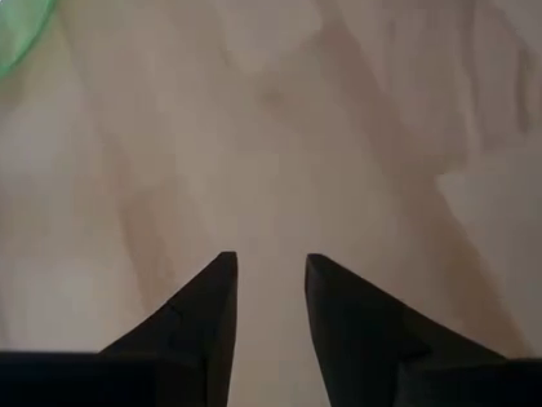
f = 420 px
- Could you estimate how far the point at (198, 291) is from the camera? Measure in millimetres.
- 80 millimetres
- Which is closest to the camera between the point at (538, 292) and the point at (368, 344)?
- the point at (368, 344)
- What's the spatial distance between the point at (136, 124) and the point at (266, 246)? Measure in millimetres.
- 98 millimetres
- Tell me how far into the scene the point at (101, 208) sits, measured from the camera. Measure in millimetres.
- 220 millimetres
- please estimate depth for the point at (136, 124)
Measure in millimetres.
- 216 millimetres
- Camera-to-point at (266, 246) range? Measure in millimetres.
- 179 millimetres
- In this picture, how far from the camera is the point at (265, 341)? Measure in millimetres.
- 175 millimetres
